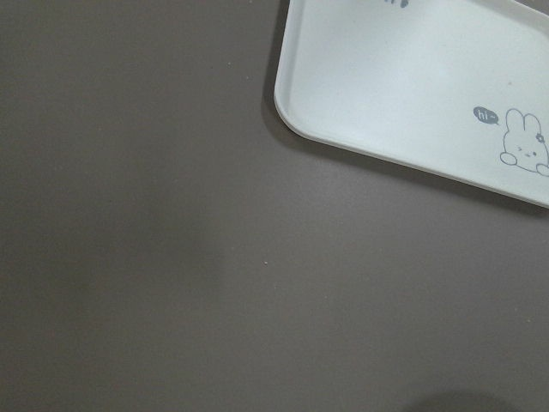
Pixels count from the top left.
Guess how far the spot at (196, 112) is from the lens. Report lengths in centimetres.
29.0cm

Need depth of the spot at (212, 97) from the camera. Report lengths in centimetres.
29.7cm

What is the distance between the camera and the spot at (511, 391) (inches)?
11.8in

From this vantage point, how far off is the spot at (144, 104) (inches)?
11.1in

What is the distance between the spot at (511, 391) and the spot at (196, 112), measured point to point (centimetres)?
31.4cm

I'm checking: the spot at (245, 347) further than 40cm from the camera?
no

